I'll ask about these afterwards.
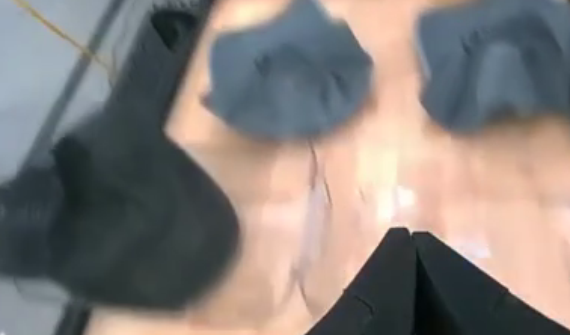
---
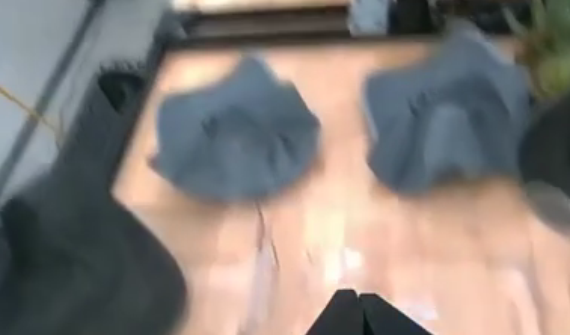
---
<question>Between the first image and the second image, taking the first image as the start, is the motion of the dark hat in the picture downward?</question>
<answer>yes</answer>
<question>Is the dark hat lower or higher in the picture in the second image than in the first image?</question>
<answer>lower</answer>
